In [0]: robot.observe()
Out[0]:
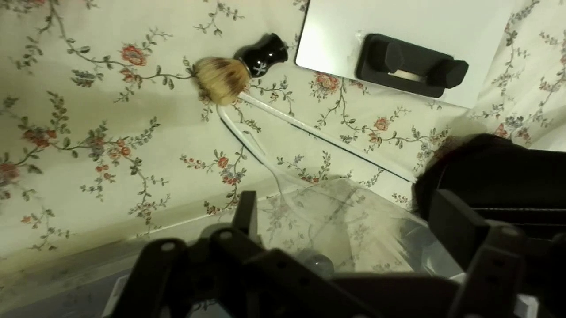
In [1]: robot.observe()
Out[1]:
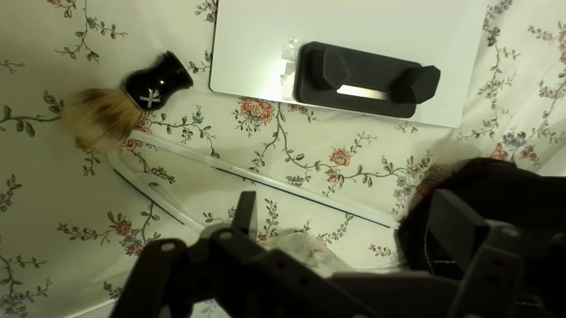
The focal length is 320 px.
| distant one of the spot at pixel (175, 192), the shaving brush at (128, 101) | spot at pixel (175, 192) |
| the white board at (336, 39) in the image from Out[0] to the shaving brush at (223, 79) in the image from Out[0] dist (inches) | 6.4 |
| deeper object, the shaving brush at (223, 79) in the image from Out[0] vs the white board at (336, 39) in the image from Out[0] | white board |
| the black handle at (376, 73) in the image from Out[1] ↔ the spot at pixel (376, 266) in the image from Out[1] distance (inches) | 9.3 |
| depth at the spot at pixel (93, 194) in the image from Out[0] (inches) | 15.7 |
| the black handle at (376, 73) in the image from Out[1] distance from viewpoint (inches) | 13.9 |
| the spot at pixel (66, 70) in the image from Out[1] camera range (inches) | 11.2 |
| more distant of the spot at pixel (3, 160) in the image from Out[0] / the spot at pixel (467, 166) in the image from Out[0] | spot at pixel (467, 166) in the image from Out[0] |
